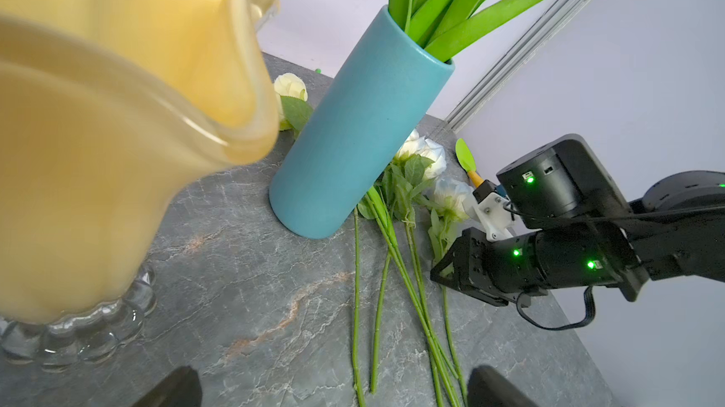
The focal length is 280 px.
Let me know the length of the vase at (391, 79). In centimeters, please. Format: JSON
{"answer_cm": 20.6}
